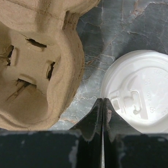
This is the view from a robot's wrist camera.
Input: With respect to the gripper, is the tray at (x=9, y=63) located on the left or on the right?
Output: Left, that's it.
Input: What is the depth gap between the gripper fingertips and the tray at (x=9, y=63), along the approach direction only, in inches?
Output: That'd be 1.7 inches.
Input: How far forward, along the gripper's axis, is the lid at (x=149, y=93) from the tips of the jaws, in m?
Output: Close to 0.009 metres.
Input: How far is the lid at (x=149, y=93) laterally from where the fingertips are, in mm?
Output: About 45 millimetres to the right, I think.
